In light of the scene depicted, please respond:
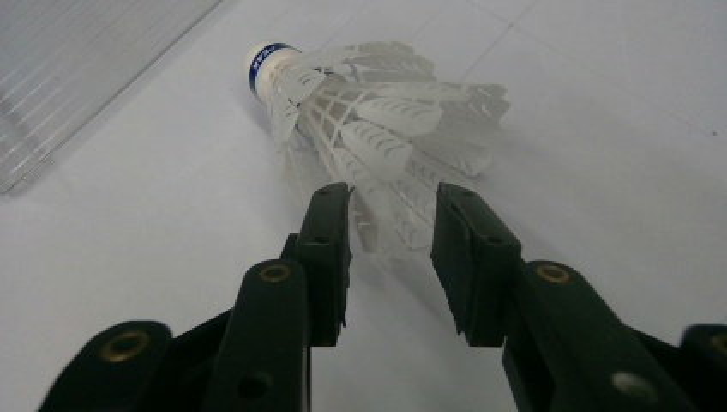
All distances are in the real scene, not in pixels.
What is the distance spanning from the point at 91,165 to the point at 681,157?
24.4cm

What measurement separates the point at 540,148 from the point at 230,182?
0.13 meters

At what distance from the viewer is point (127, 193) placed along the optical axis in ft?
0.54

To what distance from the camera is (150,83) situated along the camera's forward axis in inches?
7.11

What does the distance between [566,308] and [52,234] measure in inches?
7.88

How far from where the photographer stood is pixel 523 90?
150 millimetres

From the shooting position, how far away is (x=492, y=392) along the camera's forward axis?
120mm

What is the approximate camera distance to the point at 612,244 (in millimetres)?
128

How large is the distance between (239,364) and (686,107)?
0.17m

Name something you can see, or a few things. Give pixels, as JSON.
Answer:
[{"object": "shuttlecock", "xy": [378, 129]}]

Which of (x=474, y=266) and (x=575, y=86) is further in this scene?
(x=575, y=86)

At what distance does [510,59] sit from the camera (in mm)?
155

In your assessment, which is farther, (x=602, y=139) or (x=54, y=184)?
(x=54, y=184)

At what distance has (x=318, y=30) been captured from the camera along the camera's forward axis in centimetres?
17.5

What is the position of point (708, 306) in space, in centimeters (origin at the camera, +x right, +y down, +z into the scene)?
(11.0, 3.2, 11.8)

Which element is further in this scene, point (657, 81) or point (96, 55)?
point (96, 55)

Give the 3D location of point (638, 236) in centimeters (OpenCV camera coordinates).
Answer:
(9.5, 1.0, 12.7)

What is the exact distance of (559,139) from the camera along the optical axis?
0.14m
